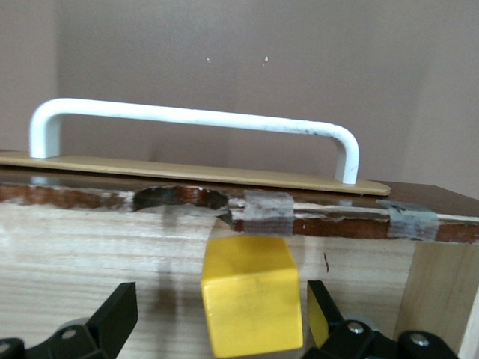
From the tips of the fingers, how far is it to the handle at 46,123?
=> approximately 12.4 cm
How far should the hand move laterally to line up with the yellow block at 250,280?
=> right: 1.5 cm
